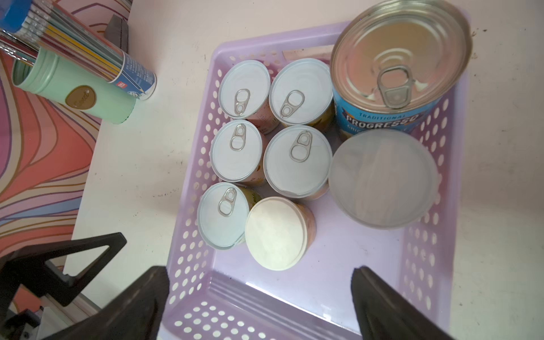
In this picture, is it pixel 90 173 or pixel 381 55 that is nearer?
pixel 381 55

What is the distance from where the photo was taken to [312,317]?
0.23m

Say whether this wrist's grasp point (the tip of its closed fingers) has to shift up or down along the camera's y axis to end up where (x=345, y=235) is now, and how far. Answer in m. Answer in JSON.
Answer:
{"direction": "down", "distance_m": 0.025}

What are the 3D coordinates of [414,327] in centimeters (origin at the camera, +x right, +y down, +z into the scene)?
(4.9, 4.8, 6.1)

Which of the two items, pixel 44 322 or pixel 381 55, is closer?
pixel 381 55

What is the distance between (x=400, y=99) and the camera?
13.8cm

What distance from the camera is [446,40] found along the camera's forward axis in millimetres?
131

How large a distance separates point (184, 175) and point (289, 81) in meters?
0.24

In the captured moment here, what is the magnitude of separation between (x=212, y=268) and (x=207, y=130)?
0.645ft

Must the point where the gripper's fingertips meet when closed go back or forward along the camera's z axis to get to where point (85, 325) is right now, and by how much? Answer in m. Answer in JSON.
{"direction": "back", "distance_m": 0.030}

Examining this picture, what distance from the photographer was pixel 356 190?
0.525 ft

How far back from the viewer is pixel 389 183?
152mm

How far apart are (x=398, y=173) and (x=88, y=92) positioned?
0.52 meters

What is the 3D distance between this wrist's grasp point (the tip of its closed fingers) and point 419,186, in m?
0.14

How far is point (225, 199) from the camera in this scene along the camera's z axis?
23.8 cm

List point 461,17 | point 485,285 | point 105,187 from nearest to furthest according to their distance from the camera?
point 461,17, point 485,285, point 105,187

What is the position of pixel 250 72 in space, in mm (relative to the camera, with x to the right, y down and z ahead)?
(-16, -119, 251)

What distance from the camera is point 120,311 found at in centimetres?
6.8

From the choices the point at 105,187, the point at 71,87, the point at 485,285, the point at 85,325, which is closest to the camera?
the point at 85,325

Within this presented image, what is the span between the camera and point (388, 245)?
21.5 centimetres

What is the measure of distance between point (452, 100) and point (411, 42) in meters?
0.06

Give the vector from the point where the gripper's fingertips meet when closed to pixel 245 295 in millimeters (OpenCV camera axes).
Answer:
(-25, 116, 174)

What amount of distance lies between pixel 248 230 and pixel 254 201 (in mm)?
40

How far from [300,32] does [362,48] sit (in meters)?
0.09

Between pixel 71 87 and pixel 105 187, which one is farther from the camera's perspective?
pixel 105 187

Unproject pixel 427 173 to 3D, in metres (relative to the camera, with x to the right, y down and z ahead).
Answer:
(0.126, 0.003, 0.145)

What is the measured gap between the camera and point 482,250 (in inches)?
7.31
